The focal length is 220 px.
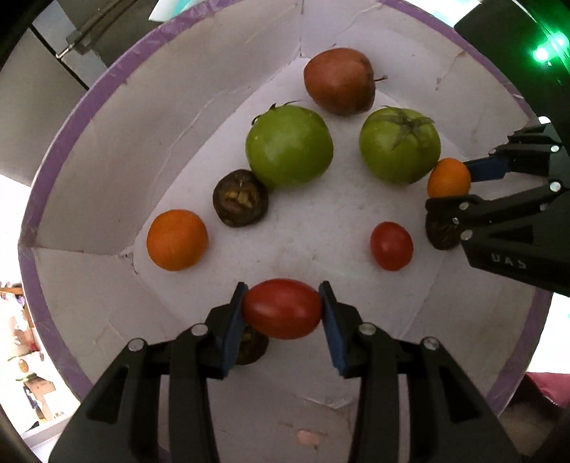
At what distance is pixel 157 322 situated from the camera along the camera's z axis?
13.2 cm

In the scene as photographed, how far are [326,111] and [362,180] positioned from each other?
7.5 cm

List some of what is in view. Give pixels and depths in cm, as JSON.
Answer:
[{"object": "glossy oval red tomato", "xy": [283, 308], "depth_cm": 9.0}, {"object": "small red tomato", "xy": [391, 245], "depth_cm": 13.3}, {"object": "brown mottled fruit", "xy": [338, 80], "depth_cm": 12.9}, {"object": "orange", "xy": [177, 239], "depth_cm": 12.6}]

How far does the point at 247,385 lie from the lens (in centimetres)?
13.0

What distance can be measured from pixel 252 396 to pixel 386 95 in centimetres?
29.7

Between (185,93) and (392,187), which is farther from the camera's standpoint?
(392,187)

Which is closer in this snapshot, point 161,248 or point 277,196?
point 161,248

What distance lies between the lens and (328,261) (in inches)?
6.21

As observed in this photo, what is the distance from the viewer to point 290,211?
6.46 inches

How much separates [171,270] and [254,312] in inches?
2.92

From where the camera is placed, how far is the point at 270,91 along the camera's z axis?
0.183m

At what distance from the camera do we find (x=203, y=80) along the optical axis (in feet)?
0.420

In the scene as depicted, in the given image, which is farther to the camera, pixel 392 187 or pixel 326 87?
pixel 392 187

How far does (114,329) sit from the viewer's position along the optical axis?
95mm

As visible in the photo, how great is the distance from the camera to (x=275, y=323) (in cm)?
9.0

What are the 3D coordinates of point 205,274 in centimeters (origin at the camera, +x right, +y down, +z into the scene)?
(-5.9, 2.9, 15.8)

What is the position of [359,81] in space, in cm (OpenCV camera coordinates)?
(5.6, -11.4, 12.7)

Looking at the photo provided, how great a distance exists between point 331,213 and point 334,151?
5.4cm
